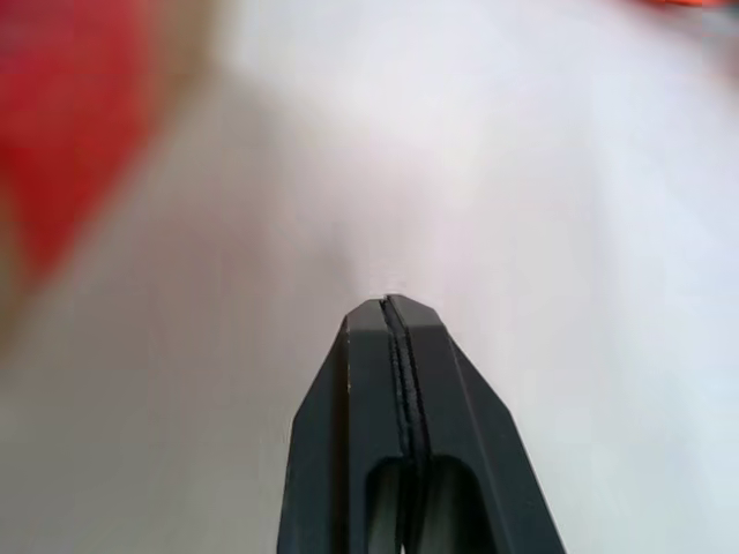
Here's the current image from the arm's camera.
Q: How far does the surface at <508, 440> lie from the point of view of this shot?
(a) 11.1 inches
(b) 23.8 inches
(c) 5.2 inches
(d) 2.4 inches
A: d
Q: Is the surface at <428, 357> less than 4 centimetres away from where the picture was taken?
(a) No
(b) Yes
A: a
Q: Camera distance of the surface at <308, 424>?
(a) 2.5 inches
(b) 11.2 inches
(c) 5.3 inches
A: a
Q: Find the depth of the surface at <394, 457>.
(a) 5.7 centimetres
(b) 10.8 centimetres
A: a
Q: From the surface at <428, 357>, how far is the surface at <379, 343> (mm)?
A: 8 millimetres
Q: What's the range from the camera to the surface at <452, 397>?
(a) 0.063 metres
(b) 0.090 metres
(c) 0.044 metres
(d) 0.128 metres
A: a
